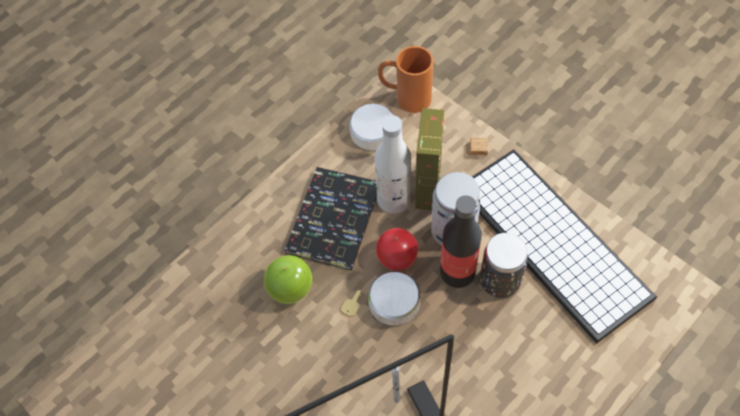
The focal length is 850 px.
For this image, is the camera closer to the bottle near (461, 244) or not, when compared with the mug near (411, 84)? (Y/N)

Y.

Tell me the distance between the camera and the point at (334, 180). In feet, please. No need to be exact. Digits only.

5

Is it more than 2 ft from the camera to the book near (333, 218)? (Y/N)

Y.

